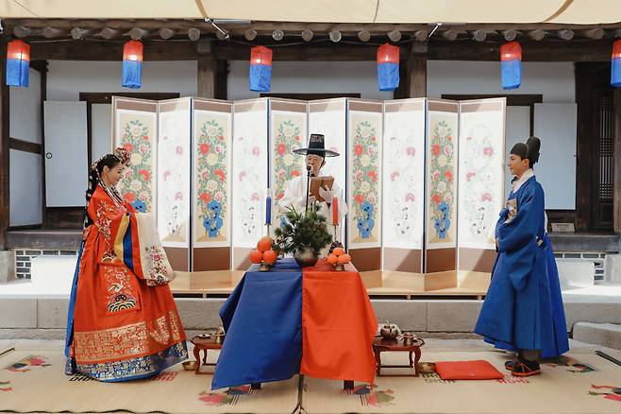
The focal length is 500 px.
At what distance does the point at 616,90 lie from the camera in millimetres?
7219

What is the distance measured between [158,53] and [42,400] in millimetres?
4926

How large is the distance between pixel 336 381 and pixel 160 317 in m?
1.53

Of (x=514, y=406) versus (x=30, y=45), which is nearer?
(x=514, y=406)

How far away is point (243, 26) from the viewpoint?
632cm

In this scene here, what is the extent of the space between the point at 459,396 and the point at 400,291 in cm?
218

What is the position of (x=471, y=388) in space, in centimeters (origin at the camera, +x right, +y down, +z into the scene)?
(121, 137, 379)

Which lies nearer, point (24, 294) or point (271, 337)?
point (271, 337)

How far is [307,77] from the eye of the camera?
7836mm

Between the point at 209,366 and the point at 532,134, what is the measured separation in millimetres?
6142

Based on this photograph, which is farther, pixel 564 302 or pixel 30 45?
pixel 30 45

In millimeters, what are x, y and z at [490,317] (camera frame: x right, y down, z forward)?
(1527, 934, 4277)

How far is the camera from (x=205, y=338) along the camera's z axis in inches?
165

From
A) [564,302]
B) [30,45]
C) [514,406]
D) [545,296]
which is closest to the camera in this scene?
[514,406]

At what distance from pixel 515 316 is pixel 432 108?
2713mm

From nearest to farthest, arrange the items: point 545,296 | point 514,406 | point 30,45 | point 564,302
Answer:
point 514,406 → point 545,296 → point 564,302 → point 30,45

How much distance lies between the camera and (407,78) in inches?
275

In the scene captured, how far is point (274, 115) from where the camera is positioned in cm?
598

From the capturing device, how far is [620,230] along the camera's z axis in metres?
7.03

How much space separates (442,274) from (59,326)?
4.36m

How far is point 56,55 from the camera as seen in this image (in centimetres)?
716

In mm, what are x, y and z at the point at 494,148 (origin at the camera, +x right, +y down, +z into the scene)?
(2138, -676, 5867)

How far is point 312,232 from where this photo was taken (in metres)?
3.69
